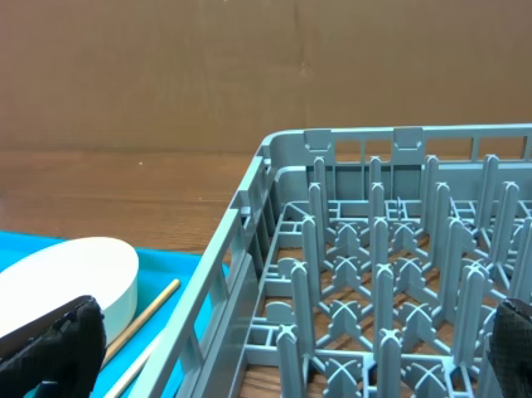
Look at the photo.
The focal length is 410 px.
Operator: If something struck the white plate @ [82, 266] on its right as seen in the photo, would the white plate @ [82, 266] move toward the edge or the middle of the frame?
Robot: the edge
Operator: Would someone who claims the grey dish rack @ [435, 233] lies left of the image centre be mistaken?
Robot: yes
Operator: Would swinging the camera left bring the white plate @ [82, 266] closer to the middle of the image?
Robot: yes
Operator: Which side of the frame, left or right, is free of the grey dish rack @ [435, 233]?
Robot: left
